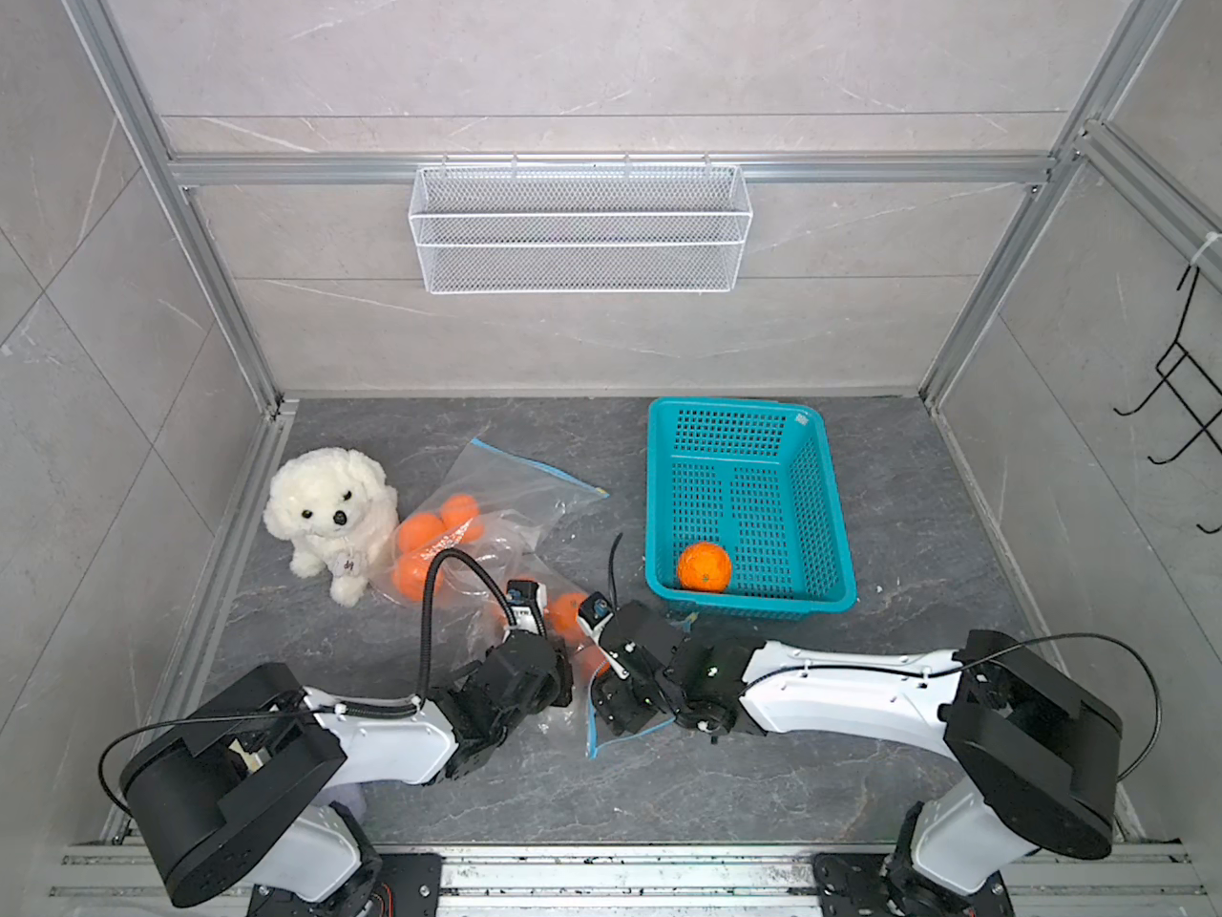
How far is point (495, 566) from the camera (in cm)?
88.4
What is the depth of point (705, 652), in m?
0.69
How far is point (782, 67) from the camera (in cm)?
84.7
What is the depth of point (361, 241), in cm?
103.2
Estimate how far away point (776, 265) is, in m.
1.06
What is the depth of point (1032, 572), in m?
1.05
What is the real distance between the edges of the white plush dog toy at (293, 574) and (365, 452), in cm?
23.5
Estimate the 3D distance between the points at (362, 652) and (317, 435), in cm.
41.8
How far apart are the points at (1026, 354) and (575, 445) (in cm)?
70.0
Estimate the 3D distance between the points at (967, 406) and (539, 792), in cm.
95.0
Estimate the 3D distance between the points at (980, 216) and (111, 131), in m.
1.17
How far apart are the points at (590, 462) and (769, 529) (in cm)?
29.7
